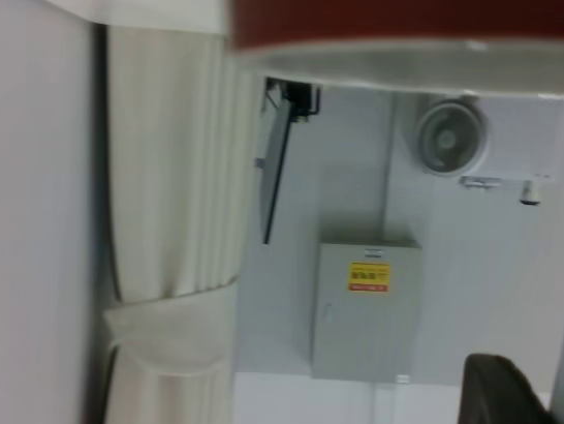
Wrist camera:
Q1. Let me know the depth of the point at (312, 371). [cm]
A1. 306.2 centimeters.

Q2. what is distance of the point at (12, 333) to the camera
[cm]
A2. 57.1 centimeters.

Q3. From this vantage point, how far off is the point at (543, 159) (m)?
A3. 2.678 meters.

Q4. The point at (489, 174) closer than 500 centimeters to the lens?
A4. Yep.

